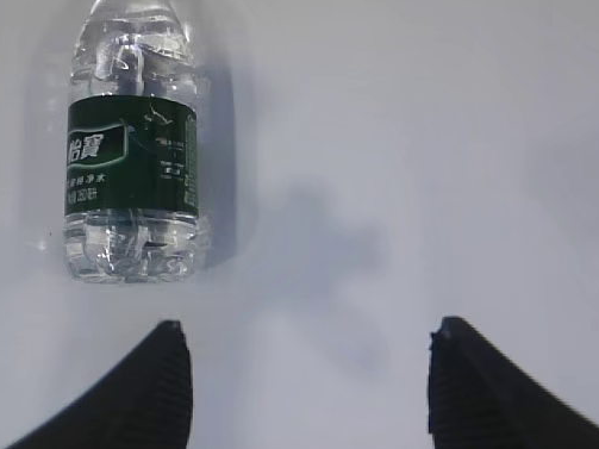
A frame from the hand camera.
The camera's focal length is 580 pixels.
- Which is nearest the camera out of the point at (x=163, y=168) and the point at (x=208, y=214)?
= point at (x=163, y=168)
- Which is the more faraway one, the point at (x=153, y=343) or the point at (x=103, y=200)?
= point at (x=103, y=200)
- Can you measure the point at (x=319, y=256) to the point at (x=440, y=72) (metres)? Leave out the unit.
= 0.125
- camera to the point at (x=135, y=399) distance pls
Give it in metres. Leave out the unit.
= 0.087
